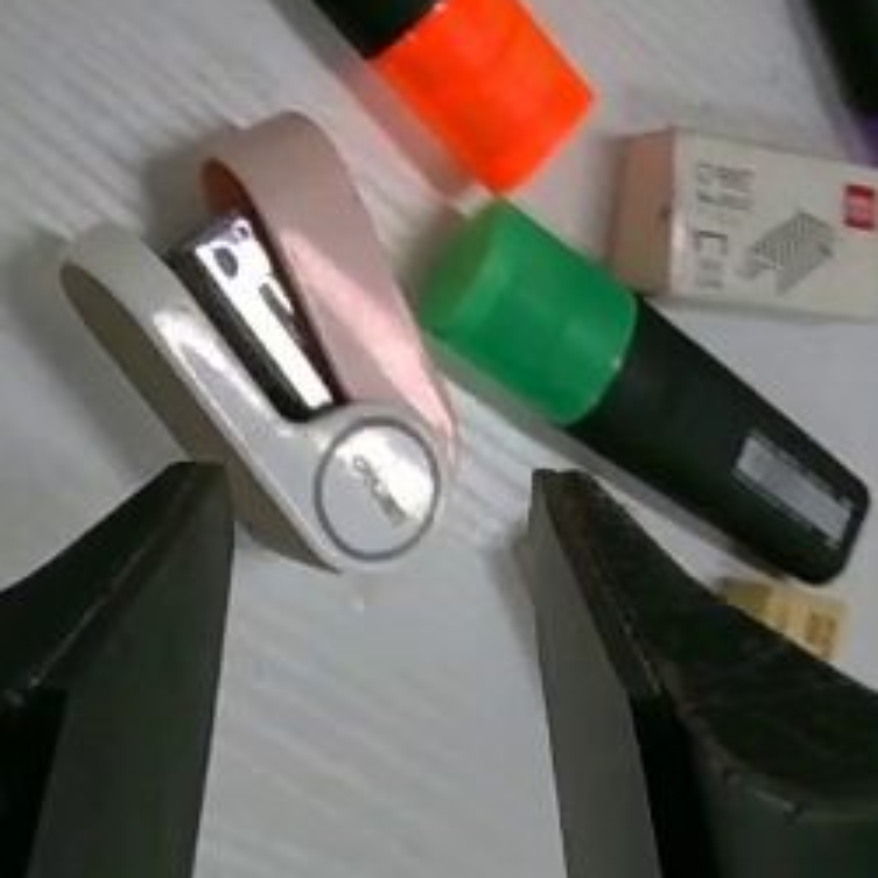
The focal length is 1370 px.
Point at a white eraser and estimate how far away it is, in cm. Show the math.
Location: (736, 222)
Endpoints: (746, 304), (764, 148)
Apparent size = √((764 - 746)² + (304 - 148)²) = 157 px
Actual size ≈ 2.9 cm
Depth = focal length × actual size / apparent size = 1370 × 2.9 / 157 = 25.3 cm
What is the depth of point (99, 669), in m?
0.09
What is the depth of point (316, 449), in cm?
19.5
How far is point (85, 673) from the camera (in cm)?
9.0
